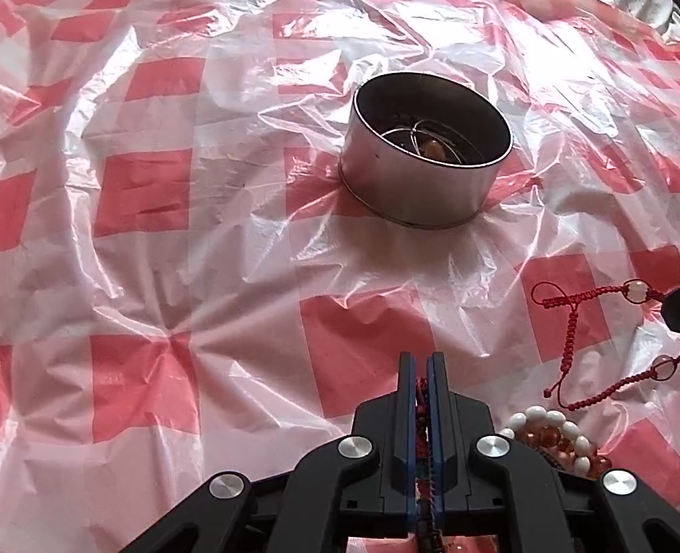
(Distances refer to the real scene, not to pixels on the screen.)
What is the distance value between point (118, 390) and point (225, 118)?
0.170 meters

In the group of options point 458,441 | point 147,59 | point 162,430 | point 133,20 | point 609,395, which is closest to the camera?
point 458,441

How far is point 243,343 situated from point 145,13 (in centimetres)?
34.5

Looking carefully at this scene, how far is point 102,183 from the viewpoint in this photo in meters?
0.206

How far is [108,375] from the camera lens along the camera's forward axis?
0.168 m

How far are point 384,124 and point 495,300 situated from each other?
13.2 cm

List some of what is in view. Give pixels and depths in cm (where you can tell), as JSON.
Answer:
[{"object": "red braided cord bracelet", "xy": [569, 340]}, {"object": "checked plastic sheet", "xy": [136, 186], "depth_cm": 20.9}]

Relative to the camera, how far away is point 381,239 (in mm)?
220

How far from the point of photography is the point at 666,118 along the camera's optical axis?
0.340 meters

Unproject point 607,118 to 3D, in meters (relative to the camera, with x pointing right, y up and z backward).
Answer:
(0.244, 0.149, -0.305)

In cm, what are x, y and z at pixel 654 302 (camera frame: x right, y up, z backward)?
(21.0, -2.0, -22.0)

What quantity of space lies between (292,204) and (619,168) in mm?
263

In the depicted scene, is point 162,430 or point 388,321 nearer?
point 162,430

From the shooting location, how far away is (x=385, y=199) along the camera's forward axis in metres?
0.226

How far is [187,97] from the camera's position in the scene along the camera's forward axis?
248mm

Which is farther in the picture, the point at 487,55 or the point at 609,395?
the point at 487,55

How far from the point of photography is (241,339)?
0.605 ft

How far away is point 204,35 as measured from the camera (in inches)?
11.95
